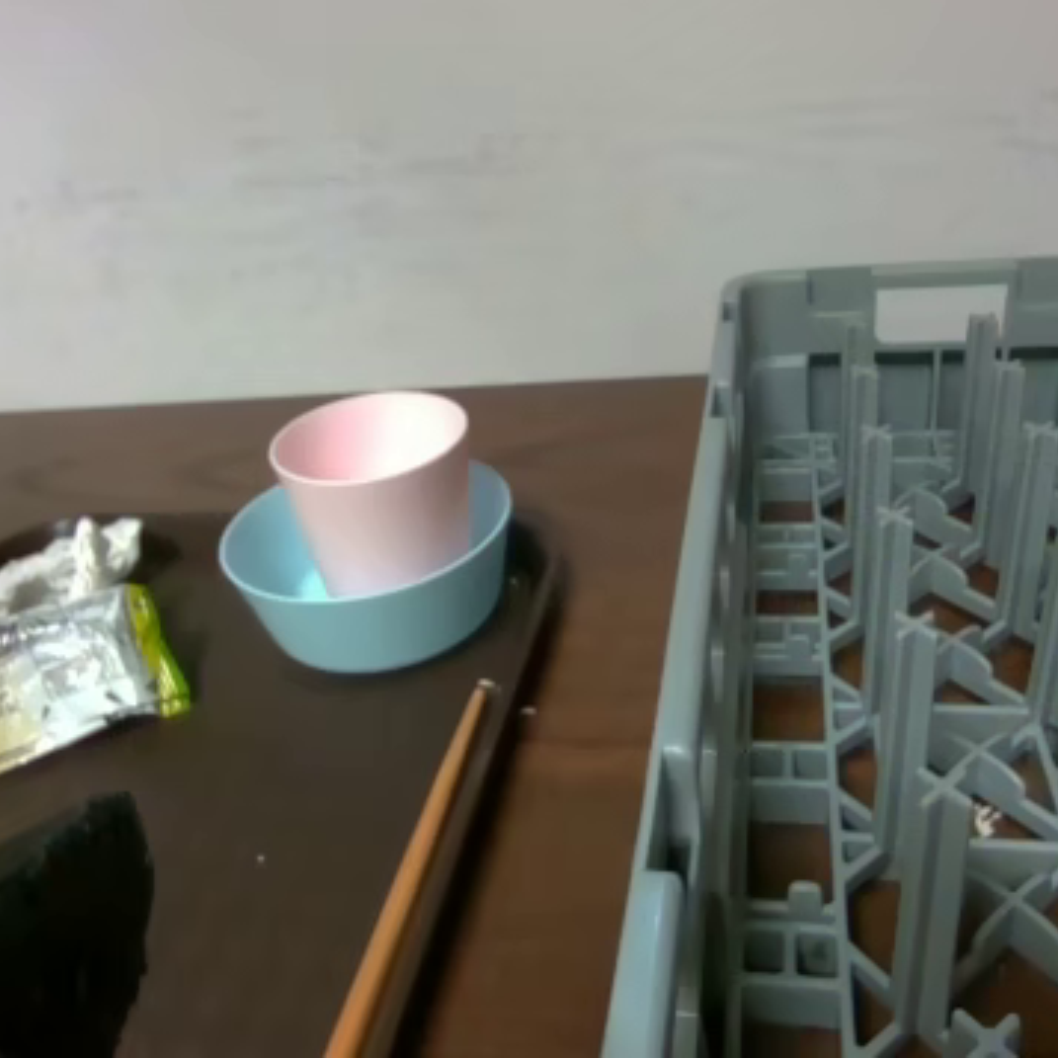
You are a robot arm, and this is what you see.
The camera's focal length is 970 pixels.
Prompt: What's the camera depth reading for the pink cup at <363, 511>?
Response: 345 mm

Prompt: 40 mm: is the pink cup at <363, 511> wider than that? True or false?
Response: true

